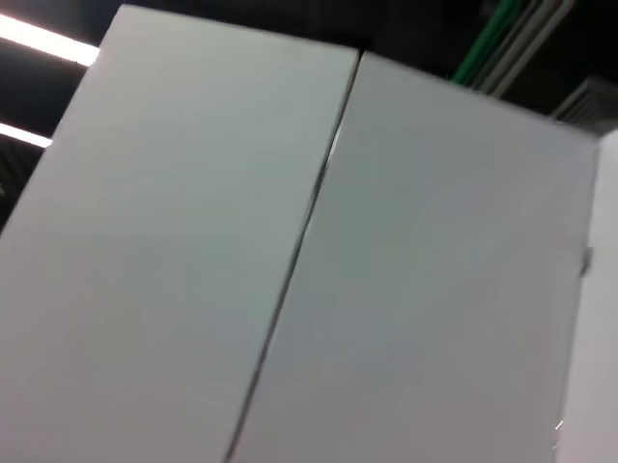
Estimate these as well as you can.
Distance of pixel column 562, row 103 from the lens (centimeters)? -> 314.6 centimeters
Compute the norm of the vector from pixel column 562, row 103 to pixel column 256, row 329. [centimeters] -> 288.7 centimeters
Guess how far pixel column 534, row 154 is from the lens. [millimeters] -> 916 millimeters
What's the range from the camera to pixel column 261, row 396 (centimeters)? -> 72.3 centimeters
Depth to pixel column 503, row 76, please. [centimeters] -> 299.2 centimeters
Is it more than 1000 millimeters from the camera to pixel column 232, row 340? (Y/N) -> N
